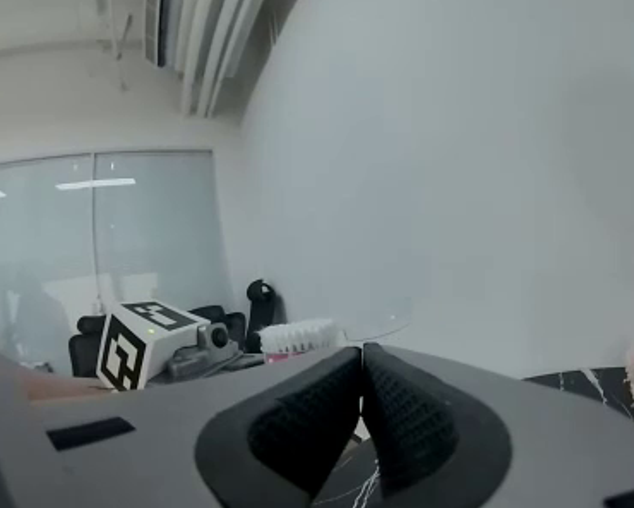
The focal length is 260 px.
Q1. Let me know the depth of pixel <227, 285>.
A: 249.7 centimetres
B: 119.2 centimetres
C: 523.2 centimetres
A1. A

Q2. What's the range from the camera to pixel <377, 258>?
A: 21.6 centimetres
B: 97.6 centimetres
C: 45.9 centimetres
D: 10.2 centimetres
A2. B

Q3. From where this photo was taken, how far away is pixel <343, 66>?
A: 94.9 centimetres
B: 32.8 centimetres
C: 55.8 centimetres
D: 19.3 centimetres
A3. A

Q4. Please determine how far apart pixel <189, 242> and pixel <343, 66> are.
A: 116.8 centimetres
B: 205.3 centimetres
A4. B

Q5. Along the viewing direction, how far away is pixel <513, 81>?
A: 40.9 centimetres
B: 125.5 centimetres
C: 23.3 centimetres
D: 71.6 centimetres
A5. A

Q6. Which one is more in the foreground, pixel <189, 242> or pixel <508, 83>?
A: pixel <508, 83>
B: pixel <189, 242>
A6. A

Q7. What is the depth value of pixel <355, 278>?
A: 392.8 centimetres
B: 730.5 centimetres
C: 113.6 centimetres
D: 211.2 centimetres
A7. C

